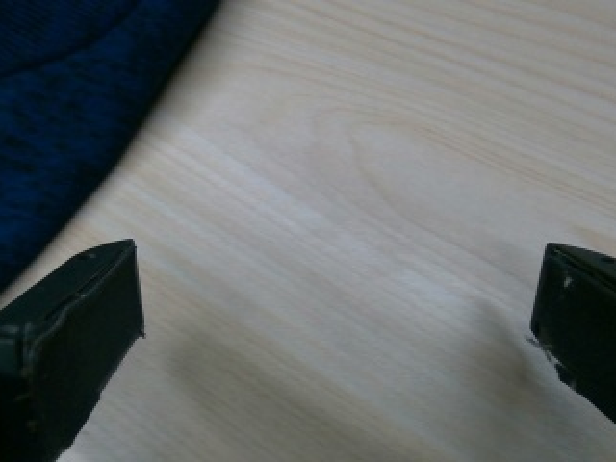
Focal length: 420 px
distance from the point at column 93, row 149 to the garment at column 16, row 116 is roughly 1 inch
Measured point to point, the point at column 58, row 27 and the point at column 509, row 231 are 6 inches apart.
The straight-line distance between the point at column 122, row 191 and the point at column 31, row 191 is 1 inch.
The Euclidean distance from the point at column 282, row 235 to the point at column 193, row 124 measures 2 inches.
The depth of the garment at column 16, row 116 is 5 inches.
